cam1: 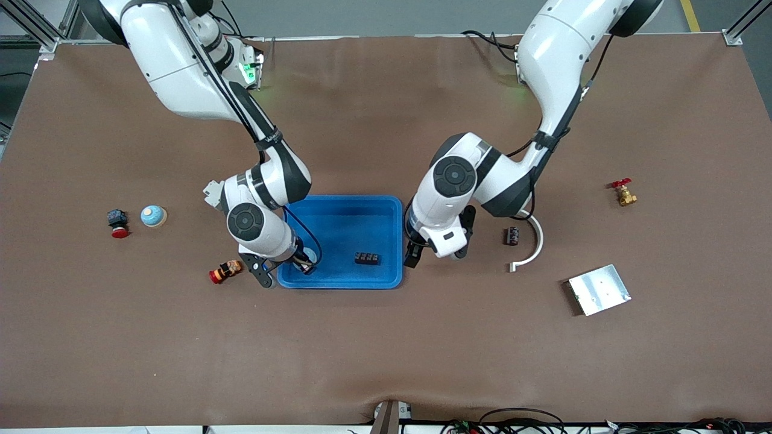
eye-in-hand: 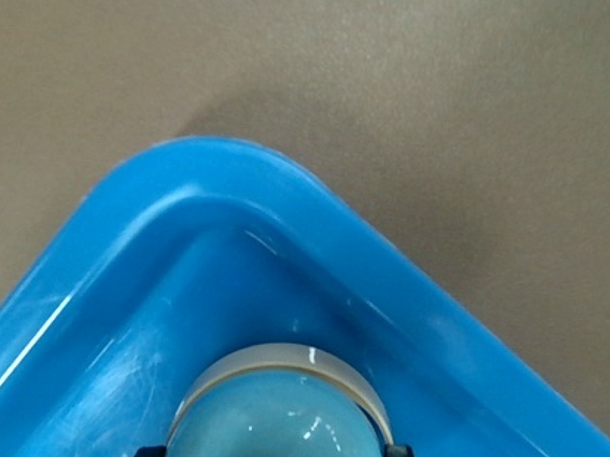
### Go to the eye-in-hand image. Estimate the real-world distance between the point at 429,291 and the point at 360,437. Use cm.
roughly 3.8 centimeters

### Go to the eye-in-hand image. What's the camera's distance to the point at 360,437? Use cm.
roughly 13.2 centimeters

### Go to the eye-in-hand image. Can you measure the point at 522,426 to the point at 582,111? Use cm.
roughly 8.5 centimeters

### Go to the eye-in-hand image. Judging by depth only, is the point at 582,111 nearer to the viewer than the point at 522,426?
no

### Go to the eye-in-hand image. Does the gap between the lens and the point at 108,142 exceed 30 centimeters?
no

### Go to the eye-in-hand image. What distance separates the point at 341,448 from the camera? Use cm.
roughly 12.9 centimeters

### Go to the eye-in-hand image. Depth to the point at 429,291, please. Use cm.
roughly 12.9 centimeters

